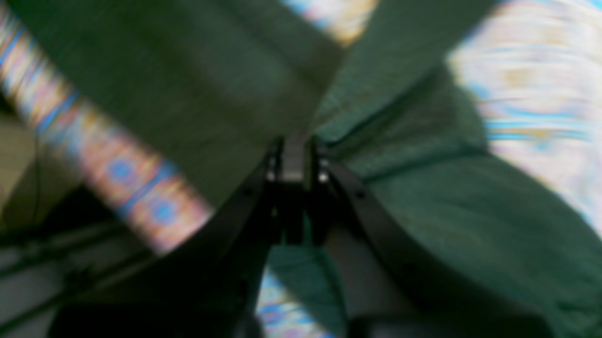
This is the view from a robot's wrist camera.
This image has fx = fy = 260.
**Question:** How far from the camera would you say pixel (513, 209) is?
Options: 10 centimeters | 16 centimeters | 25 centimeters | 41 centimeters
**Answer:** 16 centimeters

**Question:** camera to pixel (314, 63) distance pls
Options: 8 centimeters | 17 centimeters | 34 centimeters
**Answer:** 17 centimeters

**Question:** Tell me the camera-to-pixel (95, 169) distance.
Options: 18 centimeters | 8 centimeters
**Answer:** 18 centimeters

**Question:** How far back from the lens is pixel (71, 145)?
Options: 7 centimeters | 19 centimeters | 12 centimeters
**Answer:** 19 centimeters

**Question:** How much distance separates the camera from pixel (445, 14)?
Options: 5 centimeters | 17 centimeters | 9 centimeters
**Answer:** 17 centimeters

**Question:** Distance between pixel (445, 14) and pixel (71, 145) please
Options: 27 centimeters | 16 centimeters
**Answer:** 27 centimeters

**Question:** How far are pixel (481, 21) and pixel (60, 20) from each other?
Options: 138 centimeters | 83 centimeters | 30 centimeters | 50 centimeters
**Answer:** 30 centimeters

